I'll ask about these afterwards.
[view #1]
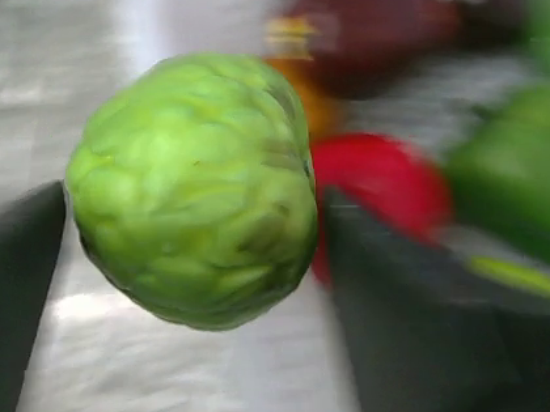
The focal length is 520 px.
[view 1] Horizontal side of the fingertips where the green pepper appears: right
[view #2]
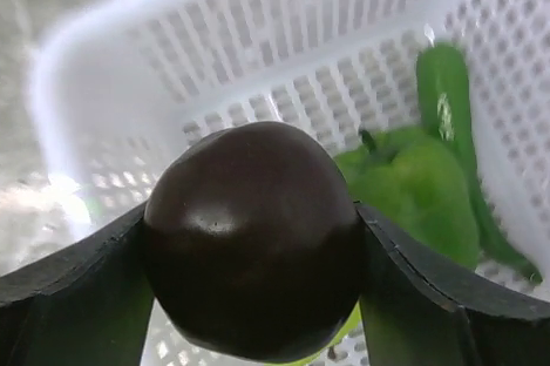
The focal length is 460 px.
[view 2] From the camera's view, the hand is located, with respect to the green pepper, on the left.
